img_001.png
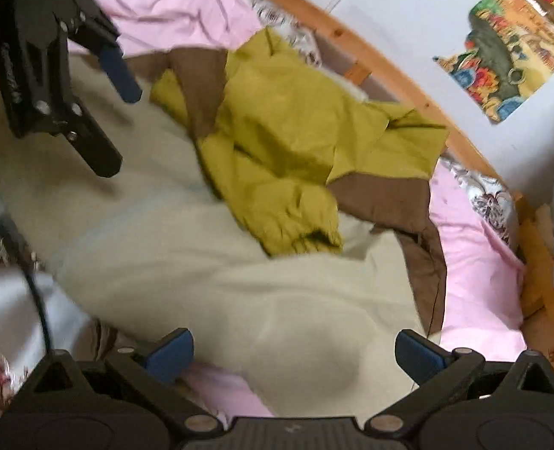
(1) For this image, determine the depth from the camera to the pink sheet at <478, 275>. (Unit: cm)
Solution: 42.3cm
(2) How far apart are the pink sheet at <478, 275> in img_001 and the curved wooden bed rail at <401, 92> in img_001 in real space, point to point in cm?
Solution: 48.1cm
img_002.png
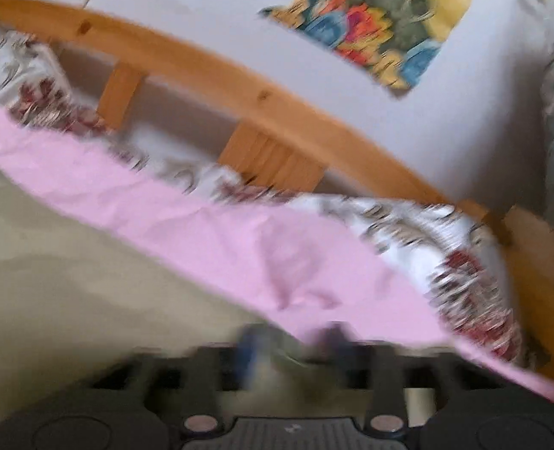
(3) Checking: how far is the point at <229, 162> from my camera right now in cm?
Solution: 38.3cm
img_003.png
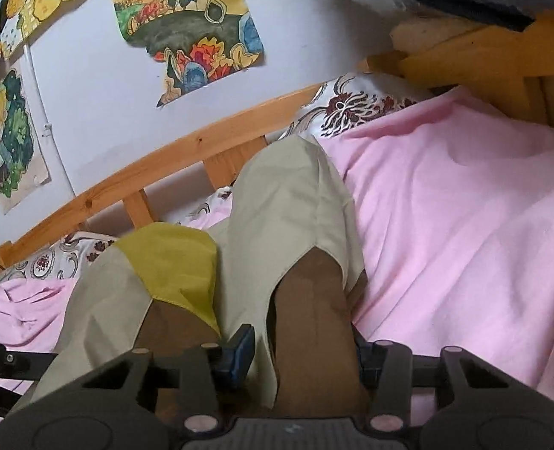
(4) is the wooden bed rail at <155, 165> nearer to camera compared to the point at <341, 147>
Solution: No
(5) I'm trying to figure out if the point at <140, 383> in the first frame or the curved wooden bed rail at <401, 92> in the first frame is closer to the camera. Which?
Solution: The point at <140, 383> in the first frame
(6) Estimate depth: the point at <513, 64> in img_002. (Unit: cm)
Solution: 36.1cm
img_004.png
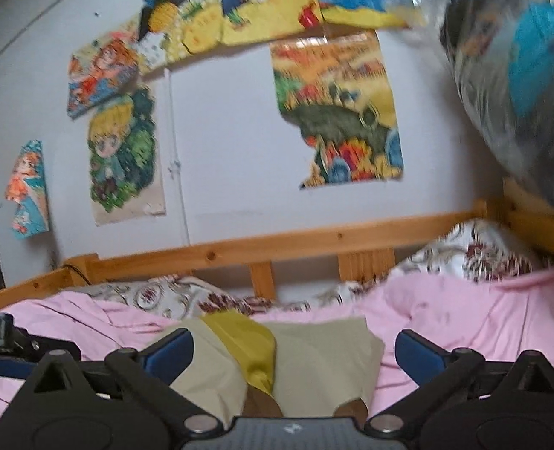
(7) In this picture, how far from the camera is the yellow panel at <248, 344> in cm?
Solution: 36.6cm
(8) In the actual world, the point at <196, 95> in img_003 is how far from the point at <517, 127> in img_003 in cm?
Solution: 56.9cm
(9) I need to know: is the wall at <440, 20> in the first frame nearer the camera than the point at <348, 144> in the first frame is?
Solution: No
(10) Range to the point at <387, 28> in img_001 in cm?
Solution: 68.7cm
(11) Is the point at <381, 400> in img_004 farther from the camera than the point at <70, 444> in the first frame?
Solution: Yes
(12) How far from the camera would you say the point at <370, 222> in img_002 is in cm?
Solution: 28.0cm
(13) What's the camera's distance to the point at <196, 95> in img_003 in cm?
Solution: 59.4cm
